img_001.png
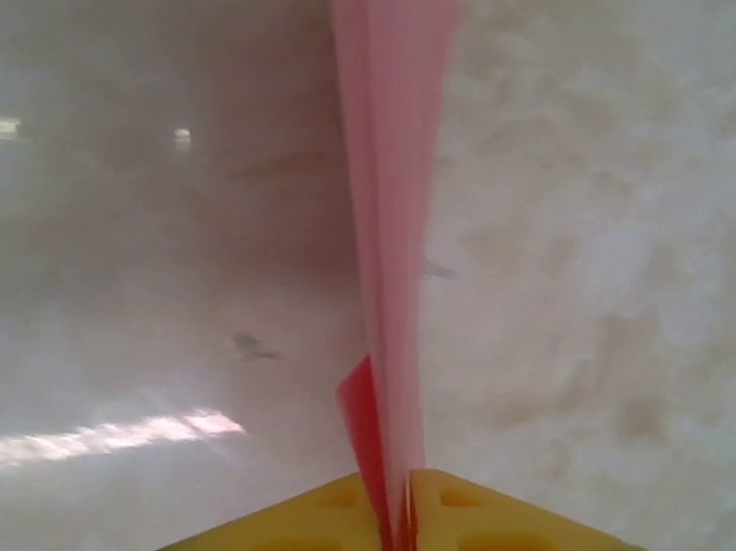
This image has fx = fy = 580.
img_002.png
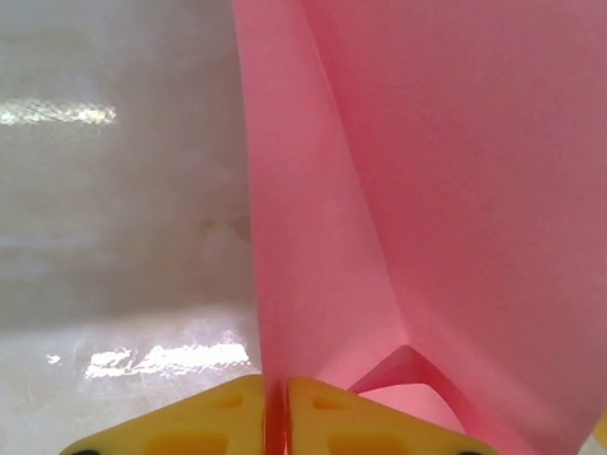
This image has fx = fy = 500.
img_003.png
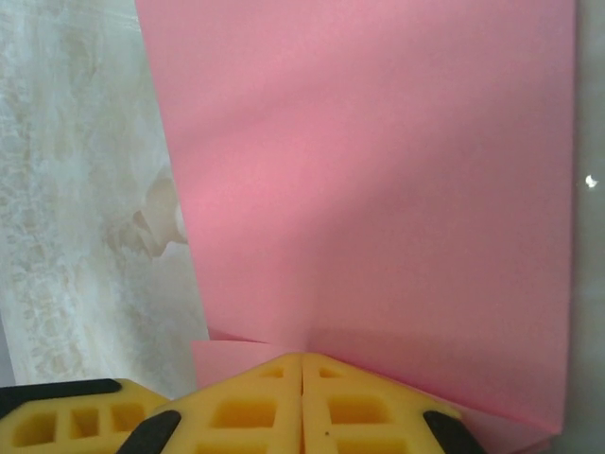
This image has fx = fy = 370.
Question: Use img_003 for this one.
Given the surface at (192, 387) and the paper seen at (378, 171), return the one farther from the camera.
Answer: The surface at (192, 387)

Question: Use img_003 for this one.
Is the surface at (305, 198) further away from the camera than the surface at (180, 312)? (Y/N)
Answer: N

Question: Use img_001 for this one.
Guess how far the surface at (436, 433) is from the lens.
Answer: About 18.0 centimetres

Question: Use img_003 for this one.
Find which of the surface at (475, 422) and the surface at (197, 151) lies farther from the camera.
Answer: The surface at (197, 151)

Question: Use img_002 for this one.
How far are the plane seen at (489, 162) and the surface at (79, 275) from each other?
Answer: About 9.6 centimetres

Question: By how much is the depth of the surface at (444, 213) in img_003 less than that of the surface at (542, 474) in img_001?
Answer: 13.9 centimetres

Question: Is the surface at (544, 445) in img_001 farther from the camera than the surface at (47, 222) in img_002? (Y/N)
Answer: Y

